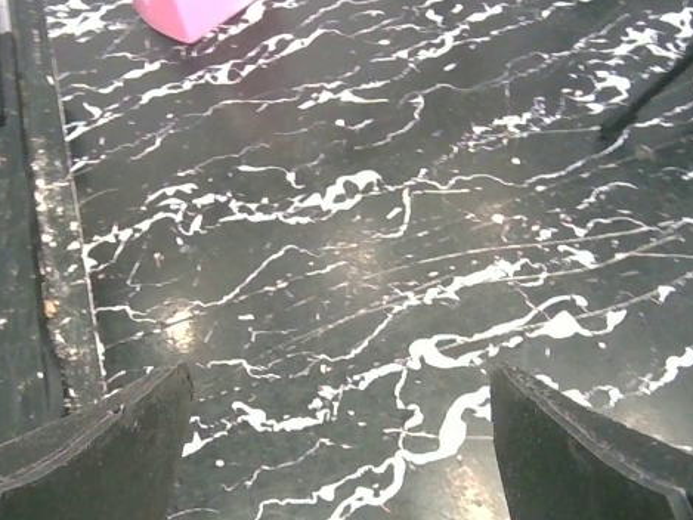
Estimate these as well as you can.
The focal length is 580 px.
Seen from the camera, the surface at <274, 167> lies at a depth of 40.7cm.
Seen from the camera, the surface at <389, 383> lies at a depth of 31.2cm.
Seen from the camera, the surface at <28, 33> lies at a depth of 53.4cm.
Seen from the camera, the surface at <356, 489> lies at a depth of 28.3cm.
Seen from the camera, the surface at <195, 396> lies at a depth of 32.0cm.
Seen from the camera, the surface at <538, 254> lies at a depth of 34.6cm.
